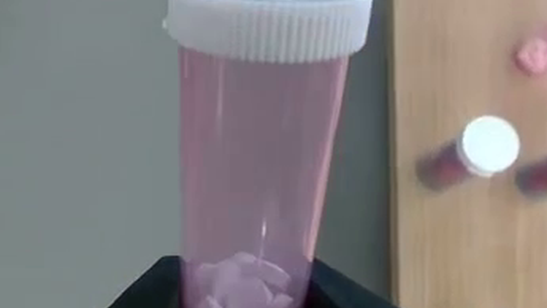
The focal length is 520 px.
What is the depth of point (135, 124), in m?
0.354
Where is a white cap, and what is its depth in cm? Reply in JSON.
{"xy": [254, 15], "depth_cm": 6.0}
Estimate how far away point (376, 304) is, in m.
0.081
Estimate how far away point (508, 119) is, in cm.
30.1
